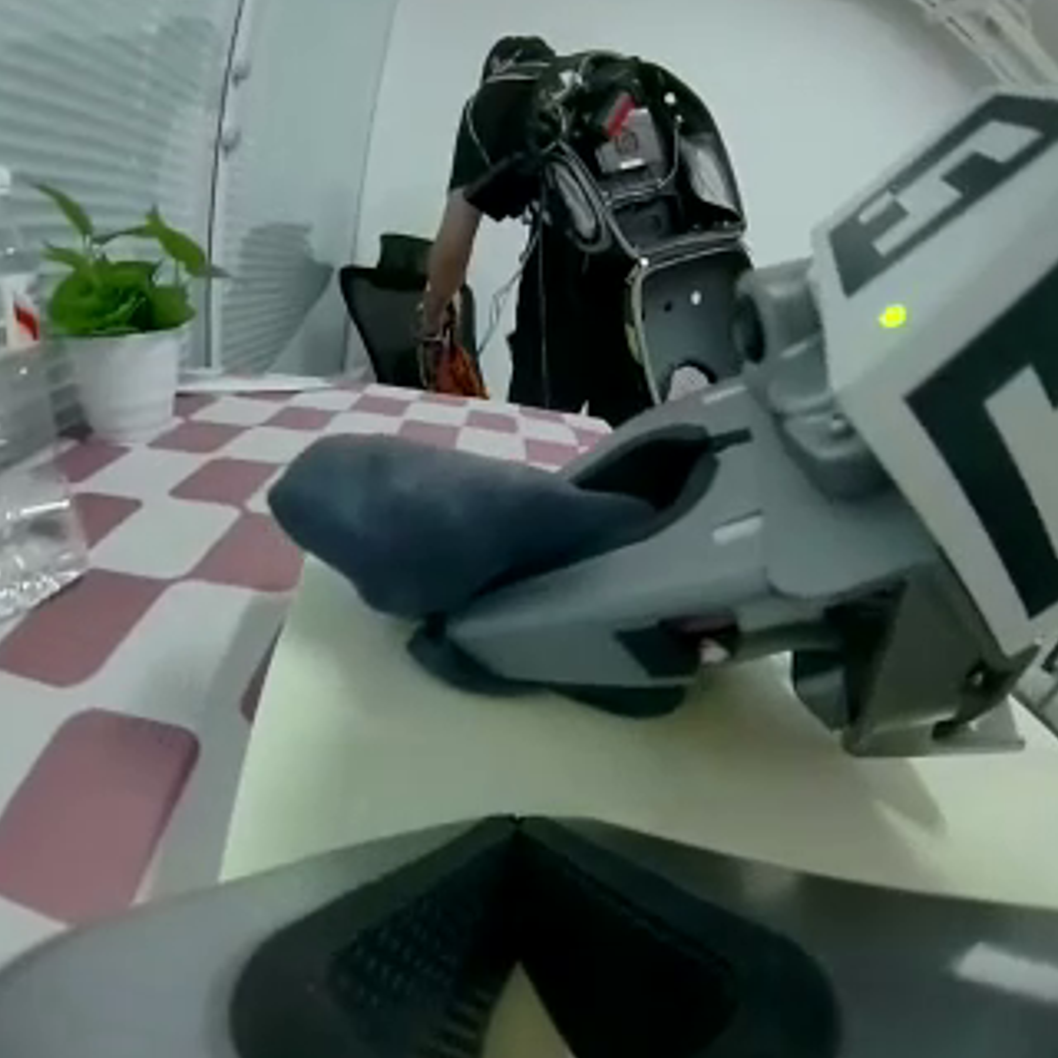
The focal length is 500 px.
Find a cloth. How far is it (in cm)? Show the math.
Pixel: (418, 524)
Edge pixels: (436, 611), (469, 456)
Size in the image = sqrt((469 - 436)**2 + (611 - 456)**2) = 158 px
Real size ~ 4.4 cm
Depth = focal length * real size / size in the image = 500 * 4.4 / 158 = 13.9 cm
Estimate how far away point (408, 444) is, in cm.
14.3
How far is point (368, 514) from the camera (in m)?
0.130
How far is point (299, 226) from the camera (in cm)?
95.2
